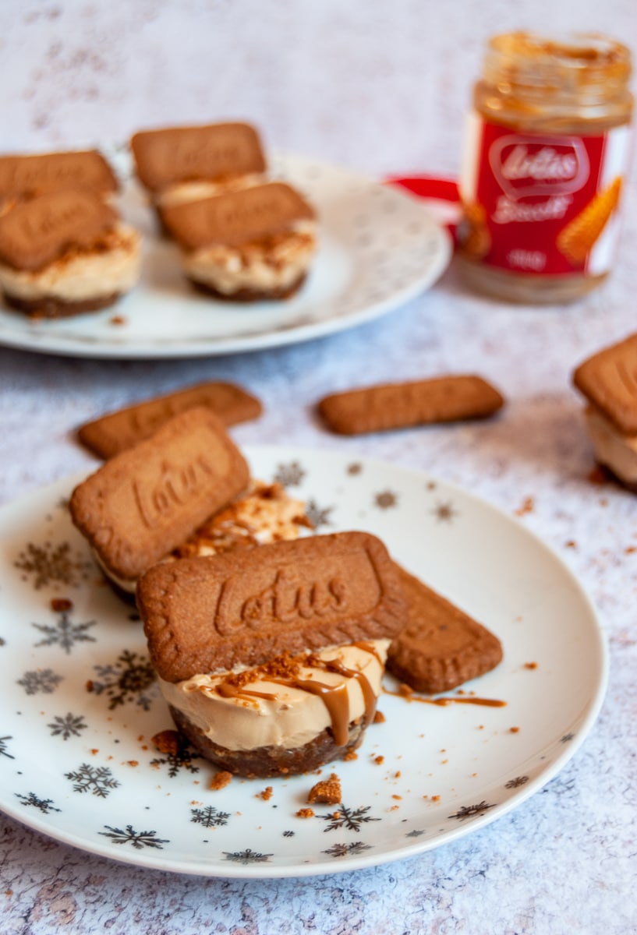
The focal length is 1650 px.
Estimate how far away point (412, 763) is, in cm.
44.1
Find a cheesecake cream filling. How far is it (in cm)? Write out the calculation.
Pixel: (284, 700)
Edge pixels: (182, 712), (382, 679)
Apparent span = sqrt((382 - 182)^2 + (712 - 679)^2) = 203 px
True span ≈ 5.3 cm
Distance = focal length * true span / apparent span = 1650 * 5.3 / 203 = 43.1 cm
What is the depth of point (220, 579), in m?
0.446
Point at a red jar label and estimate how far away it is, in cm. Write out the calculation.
Pixel: (542, 199)
Edge pixels: (461, 190), (617, 206)
Apparent span = sqrt((617 - 461)^2 + (206 - 190)^2) = 157 px
True span ≈ 6.4 cm
Distance = focal length * true span / apparent span = 1650 * 6.4 / 157 = 67.3 cm
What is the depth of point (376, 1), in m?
0.904
